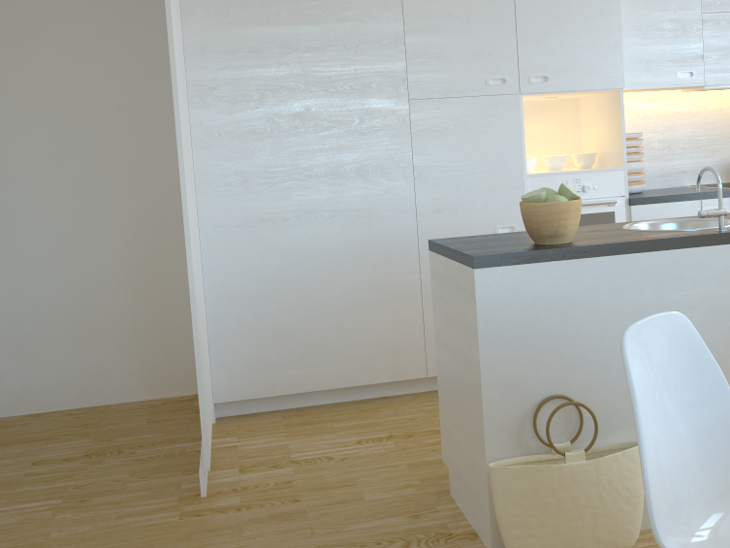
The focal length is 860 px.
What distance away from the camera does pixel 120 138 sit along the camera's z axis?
15.5 feet

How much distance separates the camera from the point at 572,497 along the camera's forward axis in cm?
262

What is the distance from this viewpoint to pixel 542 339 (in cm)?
270

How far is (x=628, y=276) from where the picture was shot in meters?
2.72

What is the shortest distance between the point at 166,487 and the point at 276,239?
132 centimetres

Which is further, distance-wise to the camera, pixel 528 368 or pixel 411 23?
pixel 411 23

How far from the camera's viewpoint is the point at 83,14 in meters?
4.61

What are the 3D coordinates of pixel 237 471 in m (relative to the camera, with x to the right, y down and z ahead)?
(-0.53, 0.82, 3.69)

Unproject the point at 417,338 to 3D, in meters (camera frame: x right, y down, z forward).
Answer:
(0.27, 0.34, 4.51)

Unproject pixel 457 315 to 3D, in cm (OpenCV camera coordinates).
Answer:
(31, 14, 290)

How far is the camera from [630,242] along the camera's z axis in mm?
2710

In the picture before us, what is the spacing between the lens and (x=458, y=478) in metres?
3.12

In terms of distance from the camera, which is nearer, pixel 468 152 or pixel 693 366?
pixel 693 366

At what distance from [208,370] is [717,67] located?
10.8 feet

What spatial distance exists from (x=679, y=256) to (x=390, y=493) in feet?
4.60

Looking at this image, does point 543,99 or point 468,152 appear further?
point 543,99

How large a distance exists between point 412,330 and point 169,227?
148 centimetres

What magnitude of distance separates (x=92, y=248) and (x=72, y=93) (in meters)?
0.85

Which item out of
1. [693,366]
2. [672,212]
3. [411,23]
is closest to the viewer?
[693,366]

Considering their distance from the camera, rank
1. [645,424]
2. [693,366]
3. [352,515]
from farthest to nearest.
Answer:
[352,515] > [693,366] > [645,424]

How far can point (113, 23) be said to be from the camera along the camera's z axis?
15.2 ft

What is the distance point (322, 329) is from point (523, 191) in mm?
1277

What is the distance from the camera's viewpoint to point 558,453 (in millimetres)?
2610
